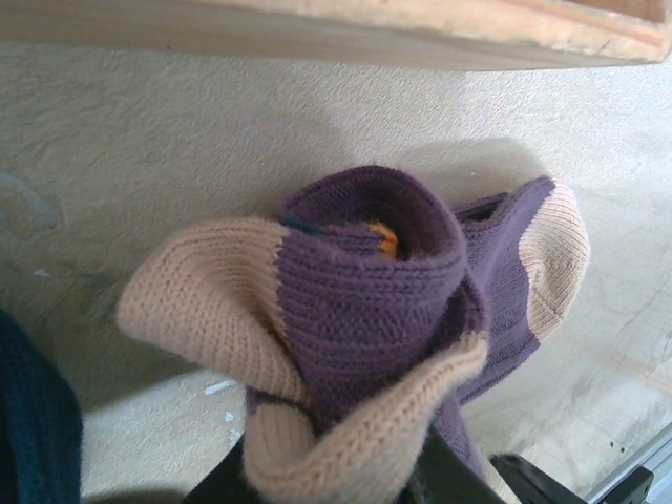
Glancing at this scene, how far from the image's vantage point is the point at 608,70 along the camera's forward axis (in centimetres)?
15.3

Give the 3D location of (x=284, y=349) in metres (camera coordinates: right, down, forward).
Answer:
(-0.009, 0.019, 0.080)

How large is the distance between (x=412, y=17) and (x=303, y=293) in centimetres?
4.7

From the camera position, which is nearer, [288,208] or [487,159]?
[288,208]

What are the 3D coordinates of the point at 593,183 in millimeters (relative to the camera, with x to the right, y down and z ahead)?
(112, -28, 173)

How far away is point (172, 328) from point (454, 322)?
0.180 ft

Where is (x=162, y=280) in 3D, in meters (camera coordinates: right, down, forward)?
(-0.032, 0.006, 0.076)

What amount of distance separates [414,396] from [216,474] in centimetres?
3.4

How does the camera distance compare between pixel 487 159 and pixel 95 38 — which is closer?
pixel 95 38

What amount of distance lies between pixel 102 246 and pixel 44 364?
23mm

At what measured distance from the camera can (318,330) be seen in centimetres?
7.4

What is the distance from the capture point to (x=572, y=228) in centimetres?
14.4

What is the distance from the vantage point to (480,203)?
0.423ft

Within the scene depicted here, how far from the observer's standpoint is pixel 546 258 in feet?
0.510

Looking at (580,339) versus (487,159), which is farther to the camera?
(580,339)

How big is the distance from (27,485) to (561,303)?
167 mm

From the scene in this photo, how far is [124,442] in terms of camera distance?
0.096m

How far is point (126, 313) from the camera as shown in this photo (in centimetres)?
7.5

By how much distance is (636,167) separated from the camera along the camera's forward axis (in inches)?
7.45

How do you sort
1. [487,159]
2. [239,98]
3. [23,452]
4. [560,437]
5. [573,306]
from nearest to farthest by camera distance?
[23,452] → [239,98] → [487,159] → [573,306] → [560,437]

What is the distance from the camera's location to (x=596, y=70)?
14.9 centimetres

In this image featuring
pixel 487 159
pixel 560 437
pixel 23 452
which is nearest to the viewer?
pixel 23 452
